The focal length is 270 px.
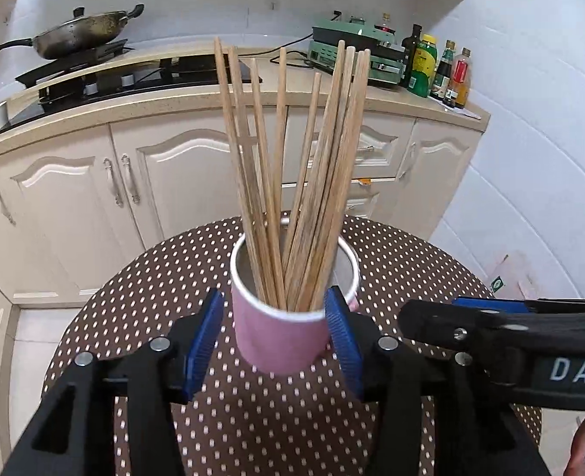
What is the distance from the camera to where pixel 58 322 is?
28.73 inches

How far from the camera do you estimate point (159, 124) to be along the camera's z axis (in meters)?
0.465

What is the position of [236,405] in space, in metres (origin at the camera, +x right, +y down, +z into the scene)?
(-0.042, 0.135, 0.180)

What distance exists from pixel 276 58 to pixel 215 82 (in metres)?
0.464

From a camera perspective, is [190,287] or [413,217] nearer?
[190,287]

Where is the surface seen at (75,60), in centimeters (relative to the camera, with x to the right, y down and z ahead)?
(-51.1, -42.1, 36.4)

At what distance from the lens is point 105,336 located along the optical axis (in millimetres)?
194

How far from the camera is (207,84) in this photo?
1.630 ft

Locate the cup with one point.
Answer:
(279, 340)

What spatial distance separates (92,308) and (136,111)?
0.400m

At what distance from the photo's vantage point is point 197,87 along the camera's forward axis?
480 millimetres

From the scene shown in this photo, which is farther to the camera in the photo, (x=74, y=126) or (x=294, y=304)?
(x=74, y=126)

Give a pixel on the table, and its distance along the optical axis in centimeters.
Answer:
(272, 435), 16.6 centimeters

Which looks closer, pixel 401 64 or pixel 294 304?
pixel 294 304

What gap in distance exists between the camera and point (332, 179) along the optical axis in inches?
6.76

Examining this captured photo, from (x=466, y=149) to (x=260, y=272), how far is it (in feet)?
3.282

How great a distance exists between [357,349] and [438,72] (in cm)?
106.2

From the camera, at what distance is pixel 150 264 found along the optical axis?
0.858ft

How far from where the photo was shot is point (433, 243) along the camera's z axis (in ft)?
3.825
